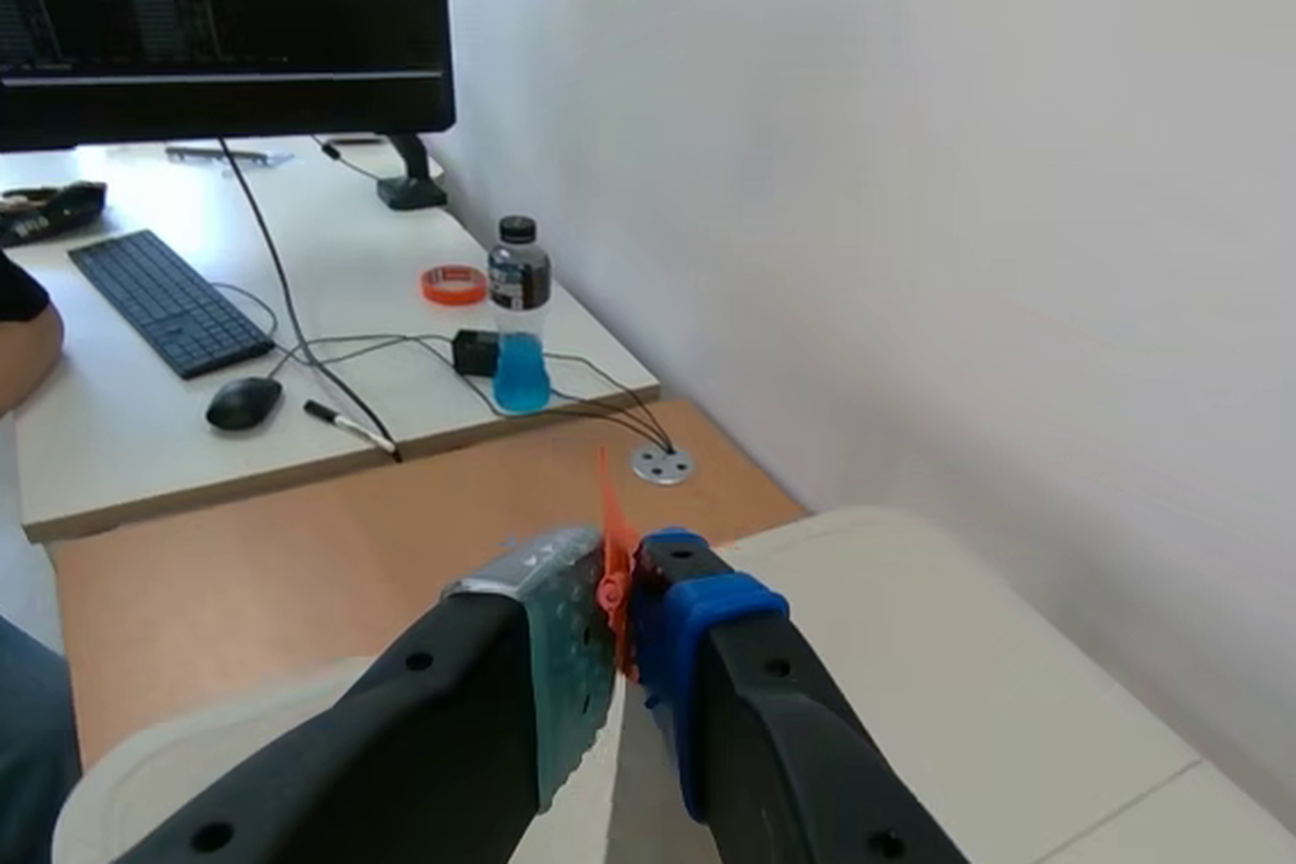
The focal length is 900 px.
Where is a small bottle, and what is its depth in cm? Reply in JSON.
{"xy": [519, 263], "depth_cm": 94.4}
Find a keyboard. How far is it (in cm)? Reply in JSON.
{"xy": [199, 331], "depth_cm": 108.9}
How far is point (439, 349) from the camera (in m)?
1.141
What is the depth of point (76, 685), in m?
0.720
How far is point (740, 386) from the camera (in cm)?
103.4
